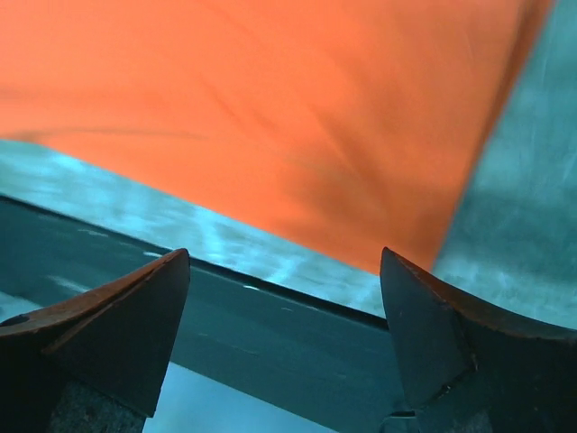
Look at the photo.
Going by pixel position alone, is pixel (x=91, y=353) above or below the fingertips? Below.
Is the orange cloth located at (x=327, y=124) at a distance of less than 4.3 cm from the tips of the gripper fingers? No.
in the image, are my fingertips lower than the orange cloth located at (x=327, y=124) Yes.
